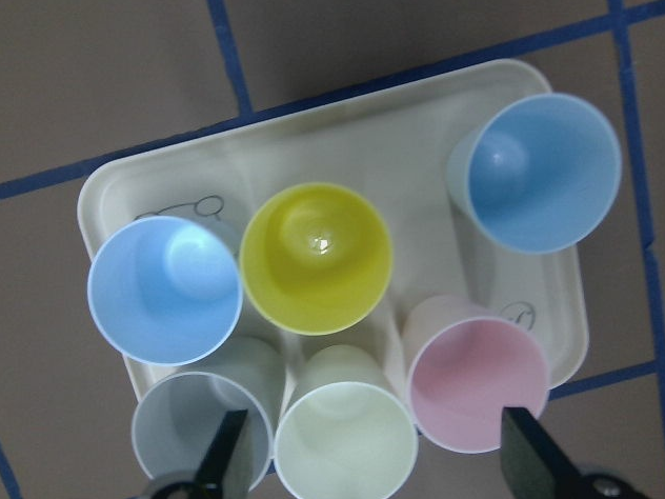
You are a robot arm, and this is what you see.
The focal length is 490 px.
(1) Using depth, how far is the spot at (32, 386) from the spot at (537, 170)? A rough figure will do. Reply in plain English.
Solution: Roughly 36 cm in a straight line.
(2) Given 19 cm, is the spot at (526, 420) nearer the camera than that?
Solution: Yes.
(3) Let me know the depth of the spot at (542, 202). A rough figure will do. Reply in plain English.
Solution: Approximately 28 cm.
(4) the depth at the spot at (165, 379)? A rough figure will do. Reply in plain English.
Solution: Depth: 27 cm.
